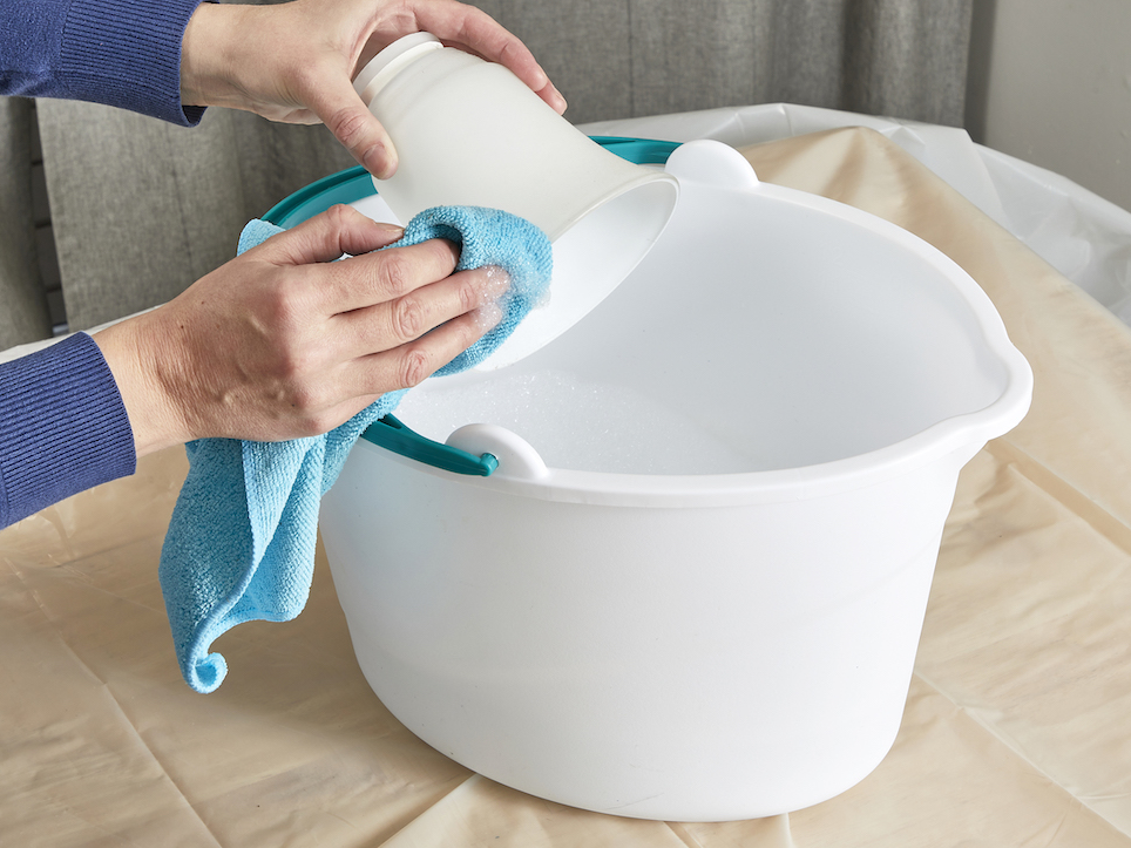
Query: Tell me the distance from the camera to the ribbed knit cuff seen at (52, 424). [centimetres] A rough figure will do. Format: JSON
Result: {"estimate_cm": 76}
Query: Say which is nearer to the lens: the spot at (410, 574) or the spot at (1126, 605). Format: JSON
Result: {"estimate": "spot at (410, 574)"}
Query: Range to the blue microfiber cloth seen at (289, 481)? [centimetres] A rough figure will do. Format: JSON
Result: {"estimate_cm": 81}
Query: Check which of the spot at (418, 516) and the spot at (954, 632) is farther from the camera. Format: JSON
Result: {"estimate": "spot at (954, 632)"}
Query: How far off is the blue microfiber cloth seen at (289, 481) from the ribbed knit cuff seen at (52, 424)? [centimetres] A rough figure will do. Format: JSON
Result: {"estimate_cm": 11}
